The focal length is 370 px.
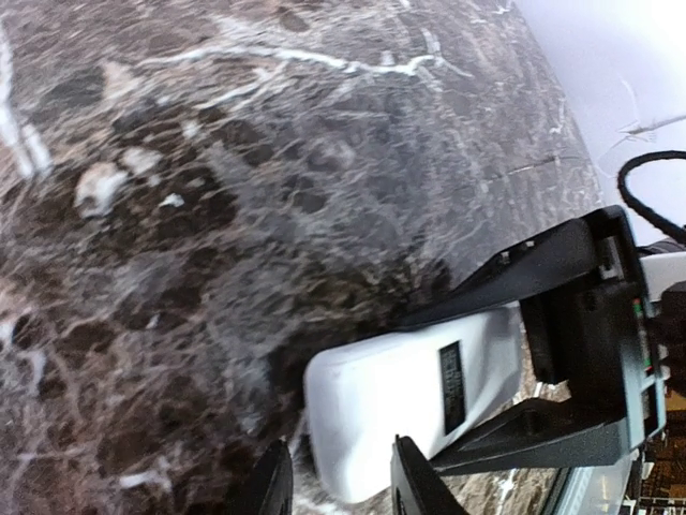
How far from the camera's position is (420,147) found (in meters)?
0.18

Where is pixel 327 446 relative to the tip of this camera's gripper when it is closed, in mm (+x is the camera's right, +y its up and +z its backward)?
(-4, -4, -11)

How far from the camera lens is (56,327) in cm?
7.5

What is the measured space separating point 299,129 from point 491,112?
18.4cm

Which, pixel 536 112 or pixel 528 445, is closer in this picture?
pixel 528 445

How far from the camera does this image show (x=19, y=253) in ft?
0.23

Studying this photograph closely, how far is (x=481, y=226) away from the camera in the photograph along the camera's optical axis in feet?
0.67

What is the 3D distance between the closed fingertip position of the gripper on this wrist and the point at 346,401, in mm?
17

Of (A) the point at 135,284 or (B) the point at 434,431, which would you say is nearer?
(A) the point at 135,284

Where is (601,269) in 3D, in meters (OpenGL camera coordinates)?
(0.108, -0.004, -0.121)

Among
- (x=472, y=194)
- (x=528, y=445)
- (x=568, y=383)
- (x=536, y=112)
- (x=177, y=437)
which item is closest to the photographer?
(x=177, y=437)

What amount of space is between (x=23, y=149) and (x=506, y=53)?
401 mm

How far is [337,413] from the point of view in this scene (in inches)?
4.08

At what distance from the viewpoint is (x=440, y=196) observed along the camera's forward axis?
181 millimetres

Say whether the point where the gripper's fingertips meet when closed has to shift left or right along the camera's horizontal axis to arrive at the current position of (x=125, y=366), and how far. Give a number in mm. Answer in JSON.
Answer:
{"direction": "left", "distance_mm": 58}

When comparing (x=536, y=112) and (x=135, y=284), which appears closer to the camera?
(x=135, y=284)

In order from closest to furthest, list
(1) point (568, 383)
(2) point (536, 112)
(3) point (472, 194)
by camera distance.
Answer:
(1) point (568, 383) < (3) point (472, 194) < (2) point (536, 112)

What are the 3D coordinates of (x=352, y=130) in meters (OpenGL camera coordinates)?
(0.008, 0.055, -0.151)

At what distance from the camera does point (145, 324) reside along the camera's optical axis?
91mm

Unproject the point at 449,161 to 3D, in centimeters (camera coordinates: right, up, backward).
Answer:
(6.5, 5.4, -19.3)

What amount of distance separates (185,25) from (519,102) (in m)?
0.30

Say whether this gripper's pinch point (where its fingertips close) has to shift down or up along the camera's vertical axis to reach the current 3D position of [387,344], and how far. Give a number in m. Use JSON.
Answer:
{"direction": "up", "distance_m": 0.025}

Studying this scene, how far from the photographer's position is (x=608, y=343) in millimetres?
110

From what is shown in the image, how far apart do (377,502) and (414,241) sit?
0.11 metres

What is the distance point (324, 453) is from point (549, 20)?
65.6cm

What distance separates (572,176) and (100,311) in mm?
470

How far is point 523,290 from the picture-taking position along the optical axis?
0.385 feet
